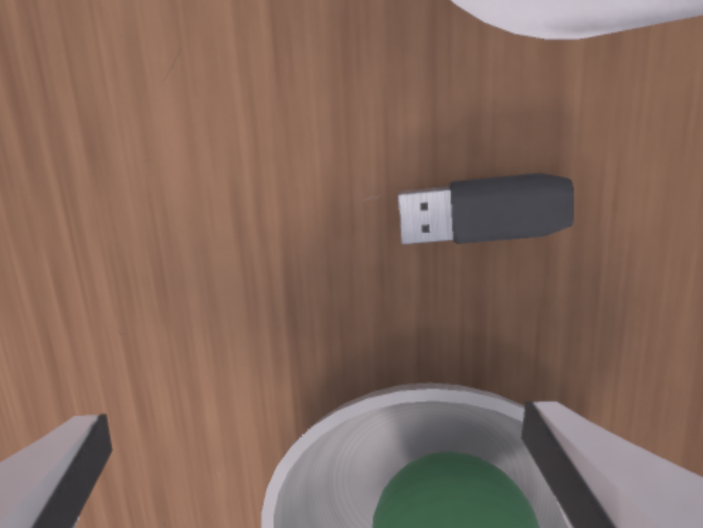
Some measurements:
From where the picture was taken, the plug at (488,209) is about 13 cm away.
The surface at (478,128) has a depth from the camera of 13 cm.
From the lens, the bowl at (355,474) is about 16 cm away.
Taking depth into account, the bowl at (355,474) and the plug at (488,209) are 8 cm apart.
Measured from the camera, the surface at (481,352) is 15 cm away.
